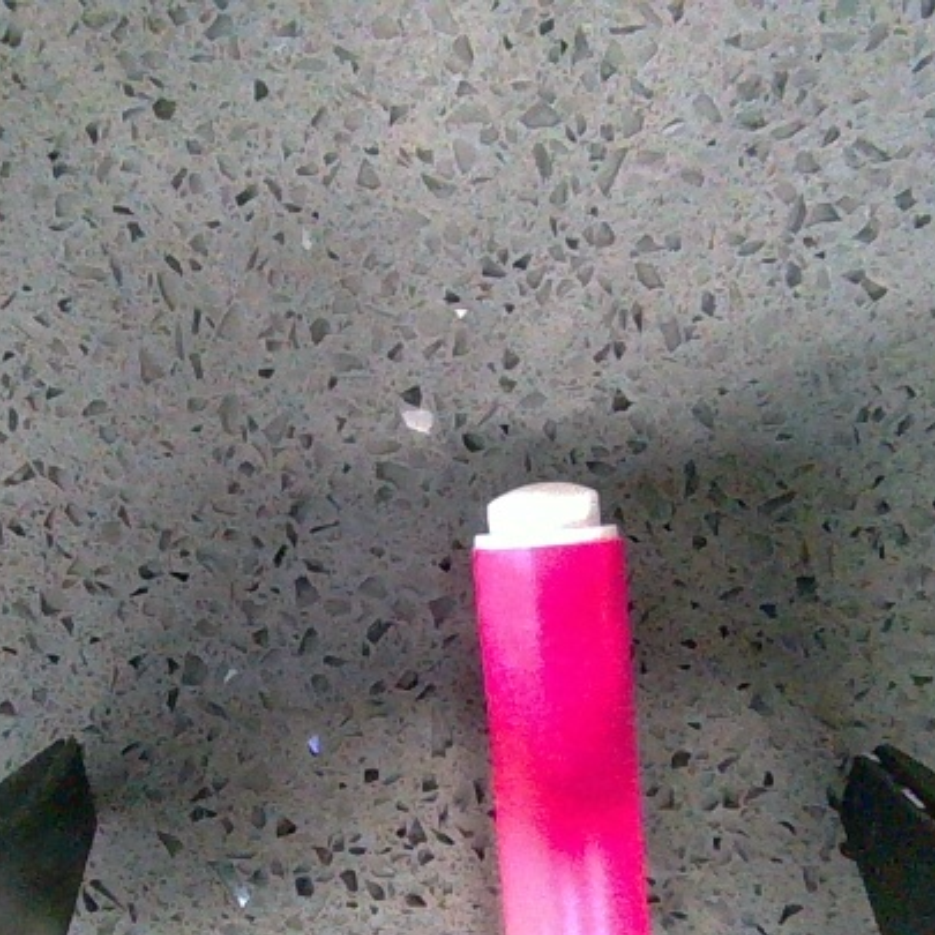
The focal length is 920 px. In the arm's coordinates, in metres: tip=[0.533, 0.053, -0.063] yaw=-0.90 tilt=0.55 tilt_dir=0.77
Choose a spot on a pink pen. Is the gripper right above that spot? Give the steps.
Pink pen: at (545, 564)
Going straight down, the gripper lands at: (451, 771)
Gap right in the picture ≈ 0.008 m
Gap up in the picture ≈ 0.022 m
Picture right, in the arm's axes = (cos(yaw), sin(yaw)) = (cos(-0.90), sin(-0.90)) = (0.622, -0.783)
Picture up, in the arm's axes = (-sin(yaw), cos(yaw)) = (0.783, 0.622)
Move = gap right · picture right + gap up · picture up = 0.008 · (0.622, -0.783) + 0.022 · (0.783, 0.622) = (0.022, 0.007) m
Goal = tip + move = (0.533, 0.053) + (0.022, 0.007) = (0.555, 0.060) m
Distance to move = √(0.022² + 0.007²) = 0.023 m
Lined up (within 0.02 m)? 0.023 ≥ 0.02, so no
